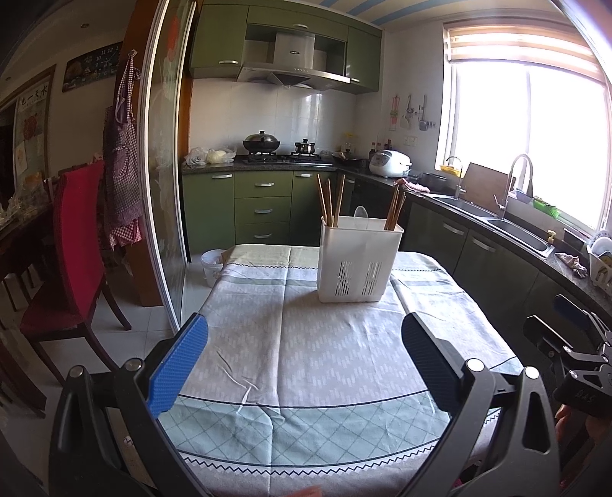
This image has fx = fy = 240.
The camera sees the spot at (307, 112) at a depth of 82.5 inches.
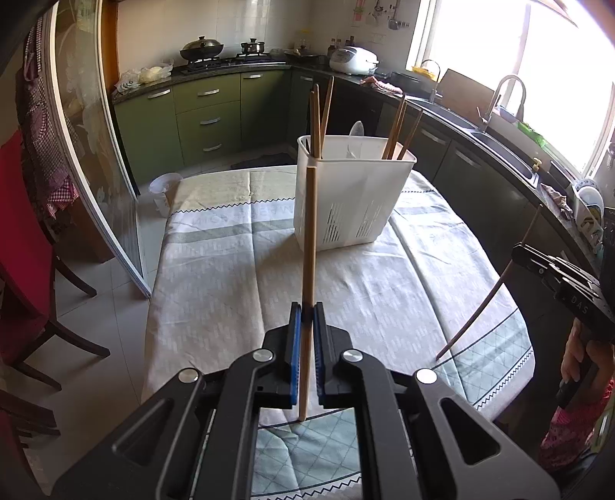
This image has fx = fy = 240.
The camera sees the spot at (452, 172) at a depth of 32.0 inches.
